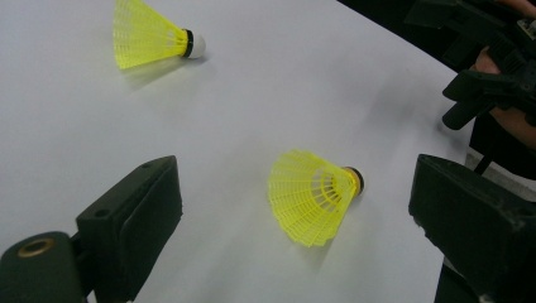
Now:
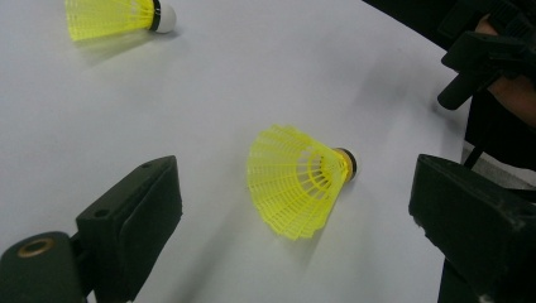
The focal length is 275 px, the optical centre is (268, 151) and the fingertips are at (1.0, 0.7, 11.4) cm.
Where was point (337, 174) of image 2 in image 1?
[347, 191]
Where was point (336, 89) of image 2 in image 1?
[347, 109]
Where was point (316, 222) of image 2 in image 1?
[328, 232]
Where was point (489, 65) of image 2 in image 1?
[484, 97]
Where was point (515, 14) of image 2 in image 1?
[511, 49]
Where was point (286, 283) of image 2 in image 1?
[300, 283]
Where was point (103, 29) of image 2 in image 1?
[143, 57]
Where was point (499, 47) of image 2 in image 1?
[493, 84]
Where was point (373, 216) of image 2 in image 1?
[378, 227]
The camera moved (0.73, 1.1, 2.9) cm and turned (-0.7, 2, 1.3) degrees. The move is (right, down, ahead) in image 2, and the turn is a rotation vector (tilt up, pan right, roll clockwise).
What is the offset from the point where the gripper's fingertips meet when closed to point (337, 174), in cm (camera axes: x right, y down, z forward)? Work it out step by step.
Match in image 1: (347, 191)
Lens distortion: small, but the shift is too small to rely on once the turn is undone
Estimated depth ≈ 16.8 cm
Right of the camera = (x - centre x) × depth / focal length = (337 - 268) × 16.8 / 275 = 4.2 cm
Down from the camera = (y - centre y) × depth / focal length = (174 - 151) × 16.8 / 275 = 1.4 cm
Offset = (right, down, depth) - fingertips = (4.2, 1.4, 16.8) - (1.0, 0.7, 11.4) = (3.2, 0.7, 5.4) cm
Between the fingers? no
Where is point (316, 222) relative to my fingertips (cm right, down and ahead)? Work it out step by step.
Match in image 1: (328, 232)
Lens distortion: small
Without the rotation = (328, 232) rotated by (0.7, -2, -1.3) degrees = (320, 227)
Disparity in y = 227 - 222 = 5 px, too small to triangulate
Estimated depth ≈ 15.4 cm
Right of the camera = (x - centre x) × depth / focal length = (316 - 268) × 15.4 / 275 = 2.7 cm
Down from the camera = (y - centre y) × depth / focal length = (222 - 151) × 15.4 / 275 = 4.0 cm
Offset = (right, down, depth) - fingertips = (2.7, 4.0, 15.4) - (1.0, 0.7, 11.4) = (1.7, 3.3, 4.0) cm
Between the fingers? no
